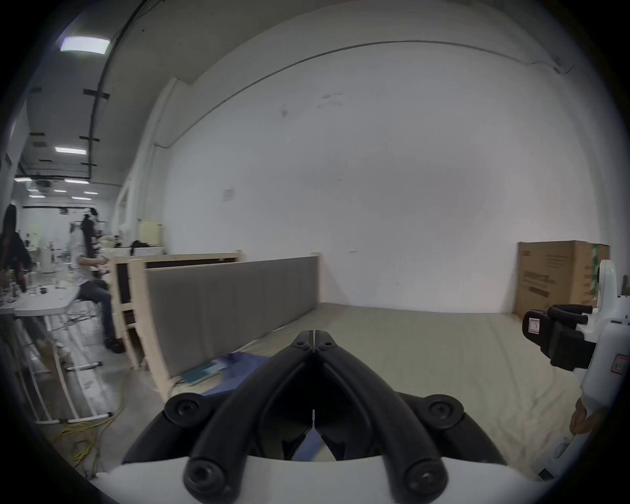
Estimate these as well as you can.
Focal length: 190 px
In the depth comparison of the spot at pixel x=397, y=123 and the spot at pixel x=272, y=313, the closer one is the spot at pixel x=272, y=313.
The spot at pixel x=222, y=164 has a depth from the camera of 6.5 ft.
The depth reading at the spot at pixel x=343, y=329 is 3.0 ft.
